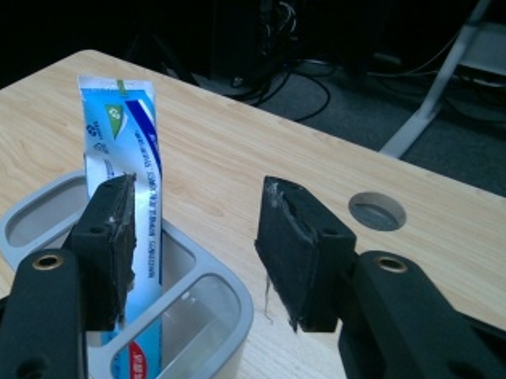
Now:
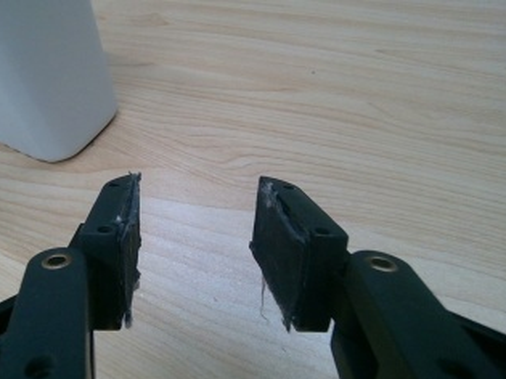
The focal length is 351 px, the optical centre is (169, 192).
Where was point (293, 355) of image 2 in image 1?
out of view
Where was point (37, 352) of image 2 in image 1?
on the gripper
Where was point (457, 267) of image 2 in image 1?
out of view
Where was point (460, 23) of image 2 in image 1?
out of view
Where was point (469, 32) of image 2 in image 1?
out of view
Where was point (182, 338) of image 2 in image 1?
out of view
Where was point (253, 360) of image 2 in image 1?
out of view
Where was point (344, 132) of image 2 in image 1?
out of view
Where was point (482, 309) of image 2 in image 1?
out of view
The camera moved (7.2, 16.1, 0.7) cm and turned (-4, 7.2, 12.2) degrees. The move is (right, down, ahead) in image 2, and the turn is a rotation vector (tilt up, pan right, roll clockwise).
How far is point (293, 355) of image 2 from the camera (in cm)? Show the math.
Same point in image 1: out of view, so can't triangulate
Depth by eye ~ 13.6 cm
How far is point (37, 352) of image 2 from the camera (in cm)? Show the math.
Same point in image 1: it moves with the camera, so can't triangulate
Depth by eye ~ 5.0 cm
